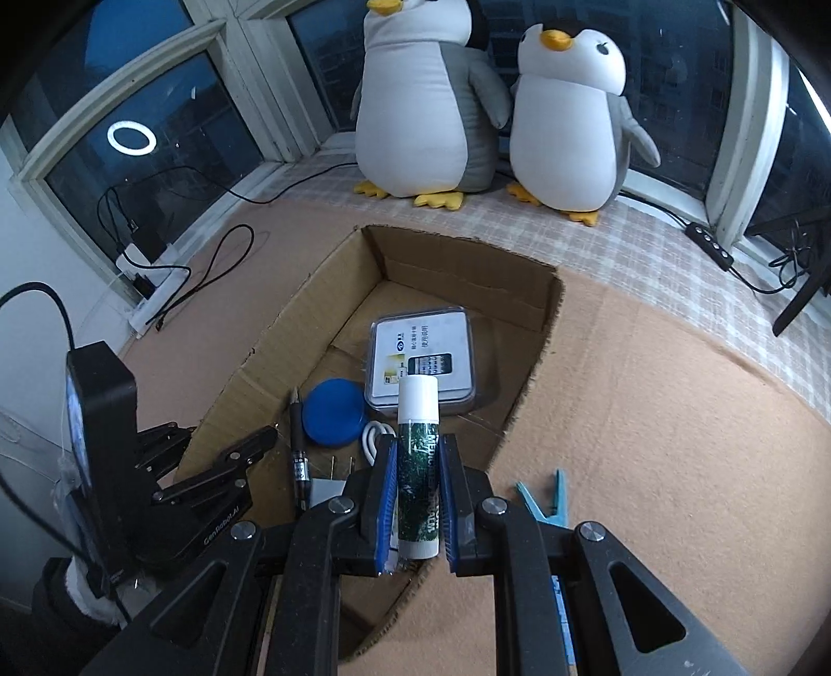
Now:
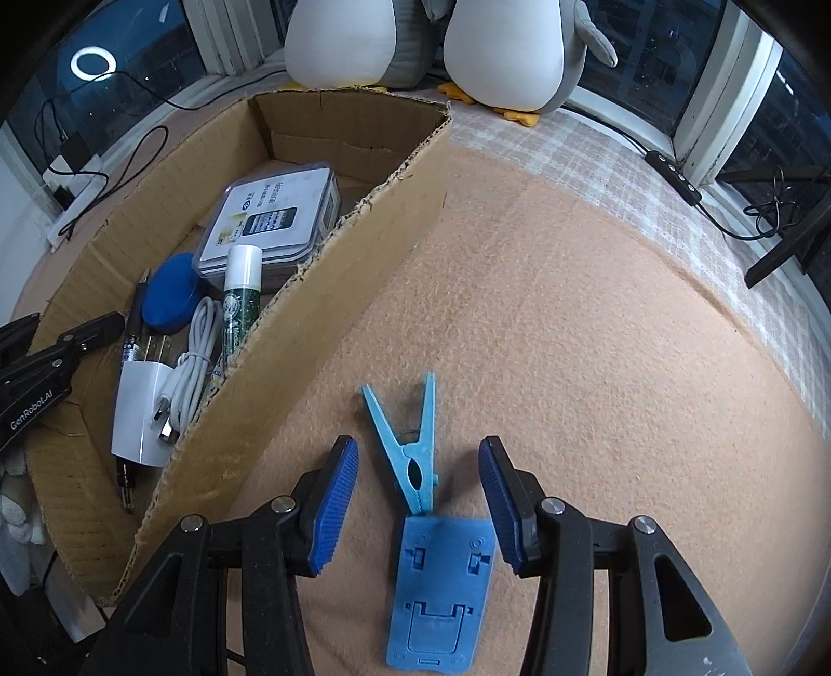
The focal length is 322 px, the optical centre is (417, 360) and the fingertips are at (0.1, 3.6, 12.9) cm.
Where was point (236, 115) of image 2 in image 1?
[353, 245]
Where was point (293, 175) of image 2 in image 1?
[433, 318]
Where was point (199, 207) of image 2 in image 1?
[332, 331]
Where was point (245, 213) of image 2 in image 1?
[403, 354]
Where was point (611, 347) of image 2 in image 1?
[670, 427]
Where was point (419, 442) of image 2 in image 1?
[558, 515]
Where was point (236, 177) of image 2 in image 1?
[359, 300]
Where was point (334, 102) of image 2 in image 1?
[452, 248]
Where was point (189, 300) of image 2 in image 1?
[359, 424]
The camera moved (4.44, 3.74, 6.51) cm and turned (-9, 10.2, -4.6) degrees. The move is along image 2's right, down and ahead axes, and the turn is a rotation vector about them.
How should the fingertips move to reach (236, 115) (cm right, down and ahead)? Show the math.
In image 1: (353, 245)
Lens distortion: too large to triangulate
Depth ≈ 14.8 cm
Right of the camera ≈ -12.7 cm
Down from the camera ≈ -17.2 cm
Offset = (right, down, depth) - fingertips = (-12.7, -17.2, 14.8) - (0.1, 3.6, 12.9) = (-12.8, -20.8, 1.9) cm
Would the fingertips close on that exact spot? no
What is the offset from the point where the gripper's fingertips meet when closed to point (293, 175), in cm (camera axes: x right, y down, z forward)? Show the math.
In image 1: (433, 318)
Lens distortion: too large to triangulate
Depth ≈ 14.3 cm
Right of the camera ≈ -6.7 cm
Down from the camera ≈ -10.0 cm
Offset = (right, down, depth) - fingertips = (-6.7, -10.0, 14.3) - (0.1, 3.6, 12.9) = (-6.8, -13.6, 1.4) cm
Would the fingertips close on that exact spot? no
